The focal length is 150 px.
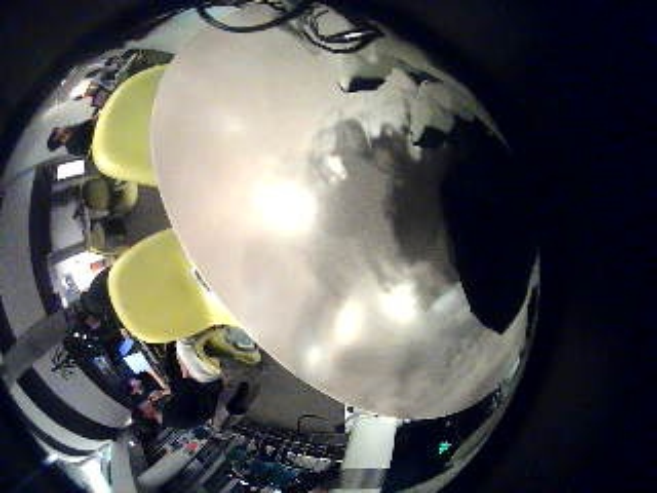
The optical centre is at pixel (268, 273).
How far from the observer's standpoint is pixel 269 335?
150 mm

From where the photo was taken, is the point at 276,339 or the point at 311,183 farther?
the point at 276,339

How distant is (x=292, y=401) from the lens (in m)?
1.541

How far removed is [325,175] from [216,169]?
0.295 feet

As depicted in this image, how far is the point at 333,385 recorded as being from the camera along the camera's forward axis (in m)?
0.136

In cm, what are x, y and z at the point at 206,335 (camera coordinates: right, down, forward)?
(-52.2, 53.6, 121.5)

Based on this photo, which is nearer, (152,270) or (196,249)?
(196,249)

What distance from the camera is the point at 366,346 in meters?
0.106

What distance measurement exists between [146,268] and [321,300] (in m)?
0.653

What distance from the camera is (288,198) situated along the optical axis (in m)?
0.098

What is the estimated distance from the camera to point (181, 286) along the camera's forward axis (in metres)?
0.657

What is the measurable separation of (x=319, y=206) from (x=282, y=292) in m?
0.072

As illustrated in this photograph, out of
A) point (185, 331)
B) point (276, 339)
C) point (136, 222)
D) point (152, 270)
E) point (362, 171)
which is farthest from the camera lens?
point (136, 222)

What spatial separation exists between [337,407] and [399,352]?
1.978m

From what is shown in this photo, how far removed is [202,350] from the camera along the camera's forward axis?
43.64 inches

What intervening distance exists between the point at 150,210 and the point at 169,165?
6.758 ft

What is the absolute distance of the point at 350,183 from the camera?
7.8 cm

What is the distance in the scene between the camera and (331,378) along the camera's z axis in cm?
13.4

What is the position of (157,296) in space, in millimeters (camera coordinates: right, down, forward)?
(-463, 98, 559)

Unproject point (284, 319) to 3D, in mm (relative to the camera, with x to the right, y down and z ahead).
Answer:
(15, 41, 134)

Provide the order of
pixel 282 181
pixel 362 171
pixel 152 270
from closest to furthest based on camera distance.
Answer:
pixel 362 171, pixel 282 181, pixel 152 270

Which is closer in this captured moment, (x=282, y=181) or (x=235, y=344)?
(x=282, y=181)

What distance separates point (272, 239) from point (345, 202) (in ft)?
0.188
